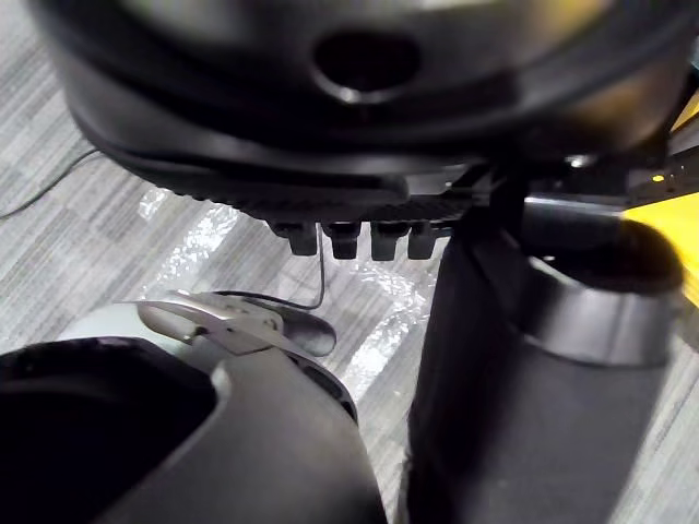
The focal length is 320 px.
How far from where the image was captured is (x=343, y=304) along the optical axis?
1.939 feet

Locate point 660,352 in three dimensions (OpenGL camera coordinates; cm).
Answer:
(3.7, -0.9, -4.1)

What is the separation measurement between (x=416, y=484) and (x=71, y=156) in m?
0.792

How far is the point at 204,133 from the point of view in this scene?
0.047 m

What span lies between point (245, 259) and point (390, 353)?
317mm

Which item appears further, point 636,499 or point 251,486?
point 636,499

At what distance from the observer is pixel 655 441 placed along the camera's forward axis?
2.275ft

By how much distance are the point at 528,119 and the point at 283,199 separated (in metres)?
0.043

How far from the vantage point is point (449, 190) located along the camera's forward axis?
6.3cm

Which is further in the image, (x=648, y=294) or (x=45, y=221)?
(x=45, y=221)

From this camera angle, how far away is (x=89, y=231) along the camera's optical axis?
1.905 feet

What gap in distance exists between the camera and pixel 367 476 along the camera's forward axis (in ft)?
0.346

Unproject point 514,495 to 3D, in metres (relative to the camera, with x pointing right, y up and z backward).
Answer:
(0.024, -0.034, -0.052)

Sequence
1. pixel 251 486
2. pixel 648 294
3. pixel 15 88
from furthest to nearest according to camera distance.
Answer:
pixel 15 88, pixel 251 486, pixel 648 294

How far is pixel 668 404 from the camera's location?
2.270 feet

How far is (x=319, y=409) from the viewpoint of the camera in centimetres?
11.7

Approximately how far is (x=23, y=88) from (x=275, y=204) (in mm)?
854

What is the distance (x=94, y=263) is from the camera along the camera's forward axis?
0.581 meters

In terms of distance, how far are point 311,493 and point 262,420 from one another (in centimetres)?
2.1

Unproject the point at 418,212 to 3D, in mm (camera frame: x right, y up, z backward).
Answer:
(13, 16, -80)

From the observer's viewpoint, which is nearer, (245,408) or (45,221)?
(245,408)

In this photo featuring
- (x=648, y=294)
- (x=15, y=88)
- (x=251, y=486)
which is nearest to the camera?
(x=648, y=294)

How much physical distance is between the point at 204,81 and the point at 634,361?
65mm
